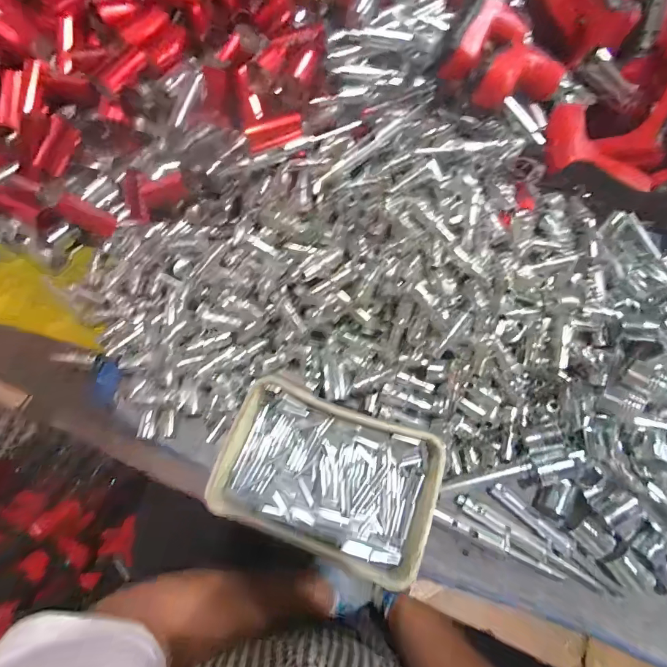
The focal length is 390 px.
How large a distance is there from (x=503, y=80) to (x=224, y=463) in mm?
444

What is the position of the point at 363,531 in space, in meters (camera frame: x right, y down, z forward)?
(0.029, 0.193, 0.380)

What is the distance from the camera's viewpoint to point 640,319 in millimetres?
428

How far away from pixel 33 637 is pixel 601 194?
0.664 m

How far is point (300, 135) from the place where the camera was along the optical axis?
421 millimetres

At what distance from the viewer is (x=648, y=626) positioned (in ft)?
1.203

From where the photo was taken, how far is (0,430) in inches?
31.54

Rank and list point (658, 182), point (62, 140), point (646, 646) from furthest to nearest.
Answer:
point (62, 140)
point (658, 182)
point (646, 646)

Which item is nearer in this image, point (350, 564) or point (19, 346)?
point (350, 564)

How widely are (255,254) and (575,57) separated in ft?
1.404

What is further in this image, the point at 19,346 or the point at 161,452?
the point at 19,346

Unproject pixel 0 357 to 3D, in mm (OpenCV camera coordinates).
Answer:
(-392, 28, 459)

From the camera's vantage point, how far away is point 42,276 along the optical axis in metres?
0.471

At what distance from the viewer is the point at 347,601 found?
0.469m

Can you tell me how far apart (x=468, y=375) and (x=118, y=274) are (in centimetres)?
40.9

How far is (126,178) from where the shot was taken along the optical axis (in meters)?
0.457

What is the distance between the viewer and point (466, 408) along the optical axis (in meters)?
0.395

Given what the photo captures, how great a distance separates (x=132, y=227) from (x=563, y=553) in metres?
0.584

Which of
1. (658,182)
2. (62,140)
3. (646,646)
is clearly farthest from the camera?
(62,140)

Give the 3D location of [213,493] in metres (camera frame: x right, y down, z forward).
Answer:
(-0.110, 0.147, 0.358)

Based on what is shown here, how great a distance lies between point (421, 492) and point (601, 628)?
204mm

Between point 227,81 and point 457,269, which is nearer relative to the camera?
point 457,269

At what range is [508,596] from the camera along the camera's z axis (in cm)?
36.8
